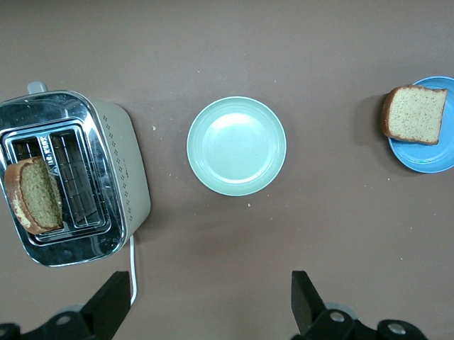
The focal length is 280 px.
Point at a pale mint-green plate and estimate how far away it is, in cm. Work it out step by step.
Pixel: (237, 144)
Edges: (201, 111), (271, 181)
Size in the image = √((271 - 201)² + (181 - 111)²) = 99 px
True size ≈ 19.9 cm
Depth = focal length × true size / size in the image = 280 × 19.9 / 99 = 56.3 cm
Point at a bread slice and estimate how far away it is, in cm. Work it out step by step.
Pixel: (413, 108)
Edges: (409, 141), (417, 86)
Size in the image = √((417 - 409)² + (141 - 86)²) = 56 px
True size ≈ 10.9 cm
Depth = focal length × true size / size in the image = 280 × 10.9 / 56 = 54.5 cm
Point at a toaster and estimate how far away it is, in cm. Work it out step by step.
Pixel: (82, 134)
Edges: (52, 91), (92, 260)
Size in the image = √((92 - 52)² + (260 - 91)²) = 174 px
True size ≈ 24.4 cm
Depth = focal length × true size / size in the image = 280 × 24.4 / 174 = 39.3 cm
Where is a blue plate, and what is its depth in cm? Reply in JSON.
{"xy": [421, 157], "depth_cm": 58.7}
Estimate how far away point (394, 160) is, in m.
0.596
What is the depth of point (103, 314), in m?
0.119
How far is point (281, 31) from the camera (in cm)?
54.6
